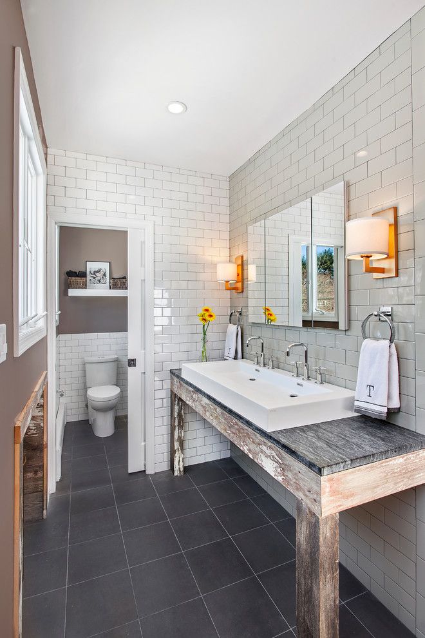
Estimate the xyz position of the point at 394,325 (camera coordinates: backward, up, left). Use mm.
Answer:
(-1649, -32, -862)

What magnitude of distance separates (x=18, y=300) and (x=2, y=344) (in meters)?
0.31

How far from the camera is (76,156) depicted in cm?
285

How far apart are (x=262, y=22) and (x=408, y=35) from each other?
66 centimetres

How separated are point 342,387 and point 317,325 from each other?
0.41 meters

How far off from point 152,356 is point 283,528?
1647 mm

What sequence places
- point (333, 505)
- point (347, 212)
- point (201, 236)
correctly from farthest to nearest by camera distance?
point (201, 236) → point (347, 212) → point (333, 505)

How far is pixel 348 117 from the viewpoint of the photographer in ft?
6.30

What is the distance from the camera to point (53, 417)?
2754 millimetres

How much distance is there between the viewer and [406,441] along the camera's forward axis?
4.75ft

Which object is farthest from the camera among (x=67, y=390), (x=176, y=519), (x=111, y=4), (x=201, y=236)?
(x=67, y=390)

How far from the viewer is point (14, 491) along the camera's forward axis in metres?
1.30

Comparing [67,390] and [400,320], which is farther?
[67,390]

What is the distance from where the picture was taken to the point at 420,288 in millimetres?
1526

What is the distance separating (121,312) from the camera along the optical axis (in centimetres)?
455

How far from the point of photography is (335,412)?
1.71m

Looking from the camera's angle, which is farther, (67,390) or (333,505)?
(67,390)

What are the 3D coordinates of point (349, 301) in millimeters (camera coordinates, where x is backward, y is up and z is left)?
(-1928, 98, -762)

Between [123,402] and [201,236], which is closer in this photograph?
[201,236]

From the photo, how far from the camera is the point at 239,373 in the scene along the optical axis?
279 centimetres

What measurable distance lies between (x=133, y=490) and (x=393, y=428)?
6.83ft

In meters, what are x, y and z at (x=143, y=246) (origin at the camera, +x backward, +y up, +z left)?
(-3.07, 0.64, 0.60)

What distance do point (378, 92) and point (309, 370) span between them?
156 cm
